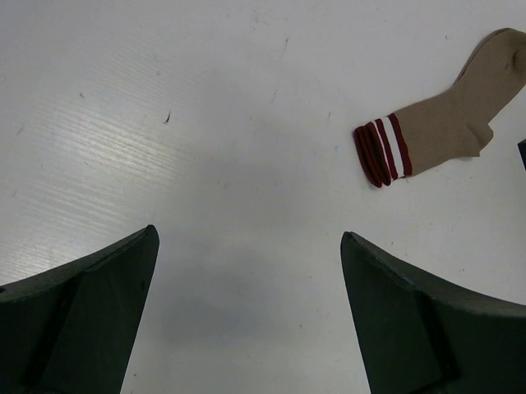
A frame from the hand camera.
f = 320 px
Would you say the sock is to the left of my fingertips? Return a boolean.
False
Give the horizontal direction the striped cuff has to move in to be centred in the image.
Left
